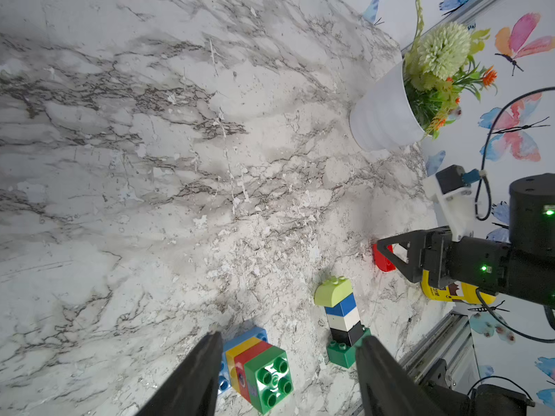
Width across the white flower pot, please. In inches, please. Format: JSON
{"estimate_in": 4.3}
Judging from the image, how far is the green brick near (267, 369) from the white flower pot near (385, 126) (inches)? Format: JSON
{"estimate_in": 14.6}
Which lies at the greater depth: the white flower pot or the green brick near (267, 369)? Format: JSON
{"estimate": "white flower pot"}
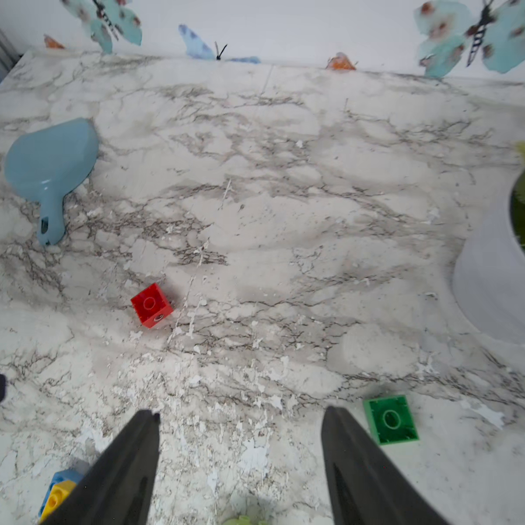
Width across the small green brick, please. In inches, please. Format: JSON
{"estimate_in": 1.5}
